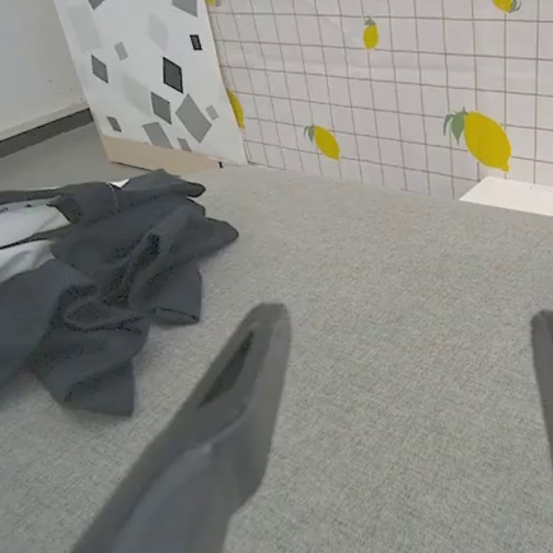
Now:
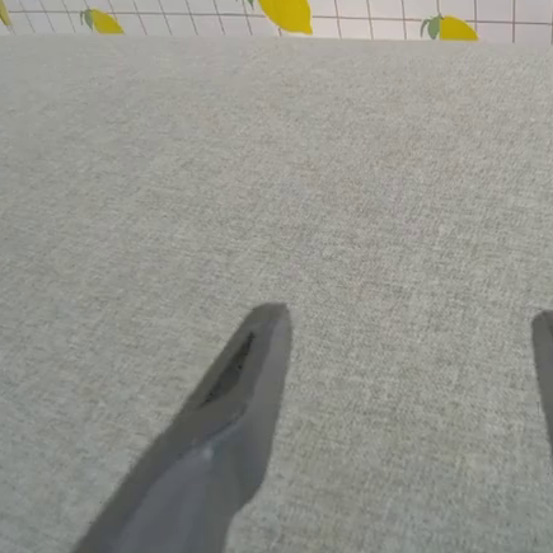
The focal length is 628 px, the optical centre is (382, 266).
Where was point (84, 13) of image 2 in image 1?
[309, 128]
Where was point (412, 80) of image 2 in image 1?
out of view
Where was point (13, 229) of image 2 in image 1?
[396, 381]
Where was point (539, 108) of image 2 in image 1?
out of view
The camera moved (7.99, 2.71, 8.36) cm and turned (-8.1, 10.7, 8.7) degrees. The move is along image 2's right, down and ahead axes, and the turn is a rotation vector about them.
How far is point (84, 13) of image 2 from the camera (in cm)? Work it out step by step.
Same point in image 1: (309, 128)
Lens distortion: small
Corrected for the turn = (309, 128) rotated by (8.1, -10.7, -8.7) degrees = (151, 46)
Parallax in x = 151 − 84 = 67 px
Pixels from centre = 151 − 382 = -231 px
Depth = (focal length × move right − pixels from centre × move ahead) / parallax = (628 × 7.99 − (-231) × 8.36) / 67 = (5017.72 − (-1931.16)) / 67 = 6948.88 / 67 = 103.7 cm
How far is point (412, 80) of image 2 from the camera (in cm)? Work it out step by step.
Same point in image 1: out of view, so can't triangulate
Depth ≈ 26.4 cm
